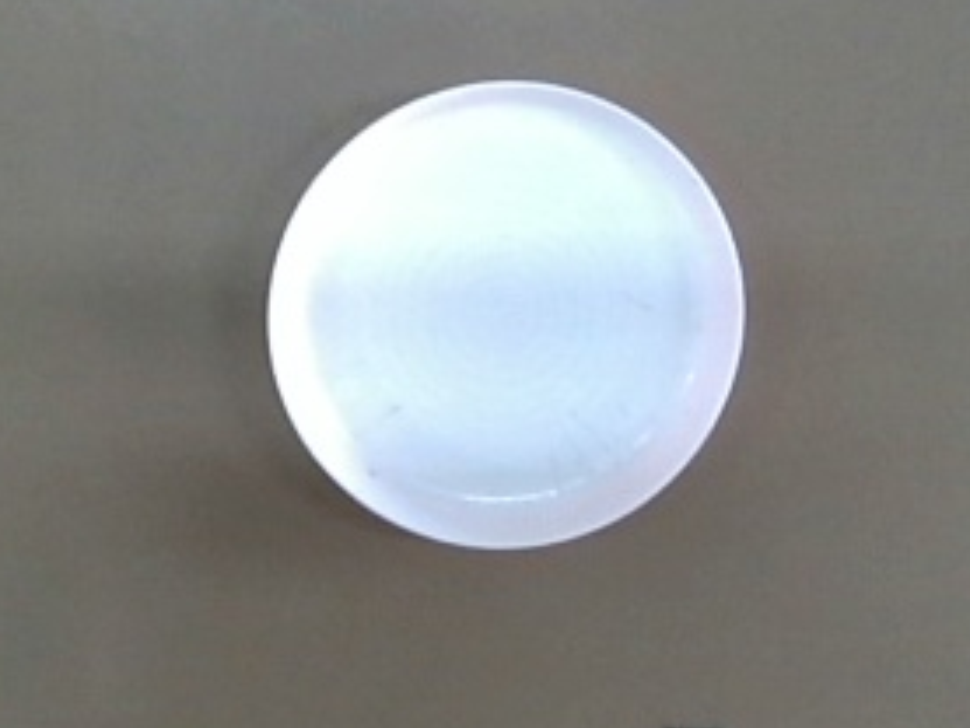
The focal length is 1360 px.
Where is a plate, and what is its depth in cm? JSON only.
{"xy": [506, 288], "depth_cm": 54.2}
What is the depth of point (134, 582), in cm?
56.2
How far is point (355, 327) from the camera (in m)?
0.54
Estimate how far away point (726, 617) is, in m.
0.57
